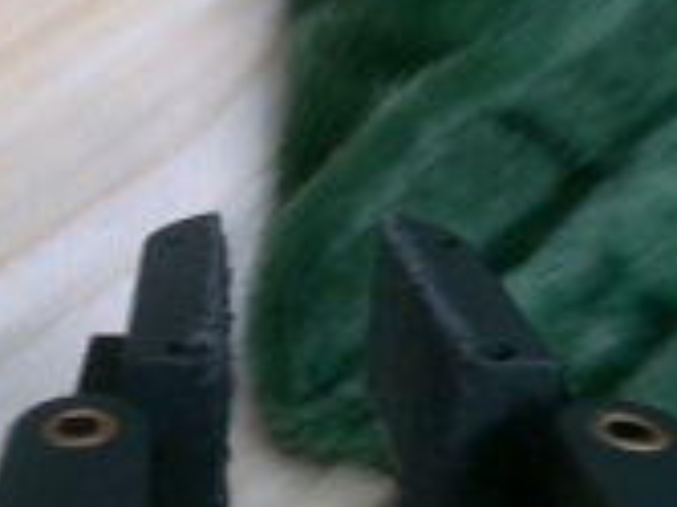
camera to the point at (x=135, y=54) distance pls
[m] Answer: It's 0.173 m away.
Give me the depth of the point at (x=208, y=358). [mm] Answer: 77 mm.
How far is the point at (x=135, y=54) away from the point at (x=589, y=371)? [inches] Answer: Just about 4.2 in.
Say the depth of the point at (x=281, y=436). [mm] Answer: 138 mm.
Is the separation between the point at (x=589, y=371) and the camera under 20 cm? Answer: Yes.
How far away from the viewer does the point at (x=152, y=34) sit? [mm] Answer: I'd estimate 176 mm.
